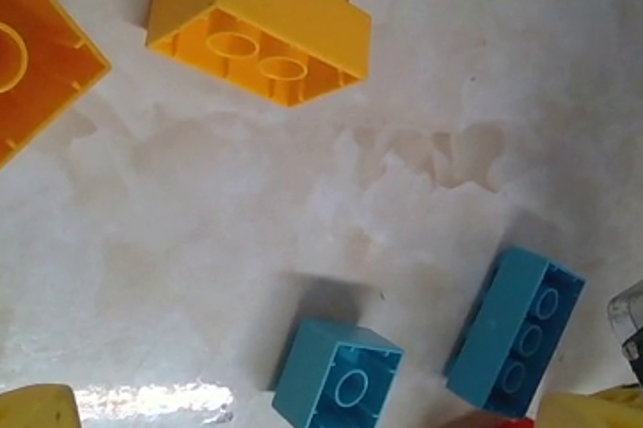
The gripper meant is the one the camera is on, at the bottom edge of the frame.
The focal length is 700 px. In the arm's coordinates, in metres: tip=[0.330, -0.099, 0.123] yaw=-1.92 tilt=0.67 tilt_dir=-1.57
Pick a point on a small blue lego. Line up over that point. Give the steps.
Small blue lego: at (338, 377)
Going straight down, the gripper lands at: (54, 219)
Offset right in the image ≈ 0.078 m
Offset up in the image ≈ -0.062 m
Image right, in the arm's axes = (cos(yaw), sin(yaw)) = (cos(-1.92), sin(-1.92)) = (-0.342, -0.940)
Image up, in the arm's axes = (-sin(yaw), cos(yaw)) = (0.940, -0.342)
Move = offset right * image right + offset up * image up = 0.078 * (-0.342, -0.940) + (-0.062) * (0.940, -0.342) = (-0.085, -0.052) m
Goal = tip + move = (0.330, -0.099) + (-0.085, -0.052) = (0.245, -0.151) m
Distance to move = sqrt((-0.085)^2 + (-0.052)^2) = 0.100 m
Lined up before the move (within 0.02 m)? 0.100 >= 0.02, so no
